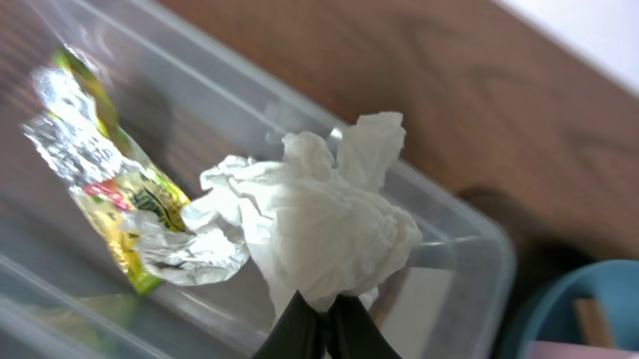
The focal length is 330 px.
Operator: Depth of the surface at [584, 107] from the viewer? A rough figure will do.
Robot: 32 centimetres.
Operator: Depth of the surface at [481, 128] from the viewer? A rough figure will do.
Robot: 29 centimetres.
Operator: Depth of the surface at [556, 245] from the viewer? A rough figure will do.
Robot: 27 centimetres.
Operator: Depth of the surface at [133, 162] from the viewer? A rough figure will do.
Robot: 20 centimetres.
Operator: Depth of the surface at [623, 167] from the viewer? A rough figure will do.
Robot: 31 centimetres.
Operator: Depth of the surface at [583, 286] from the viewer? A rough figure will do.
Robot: 24 centimetres.
